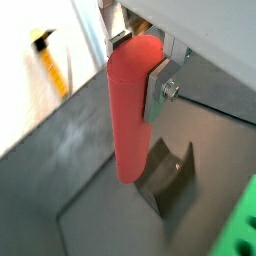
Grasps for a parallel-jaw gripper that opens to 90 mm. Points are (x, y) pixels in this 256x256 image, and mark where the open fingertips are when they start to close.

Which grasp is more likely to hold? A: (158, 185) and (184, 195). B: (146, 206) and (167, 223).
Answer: A

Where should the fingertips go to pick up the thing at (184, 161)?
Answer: [[167, 177], [188, 191]]

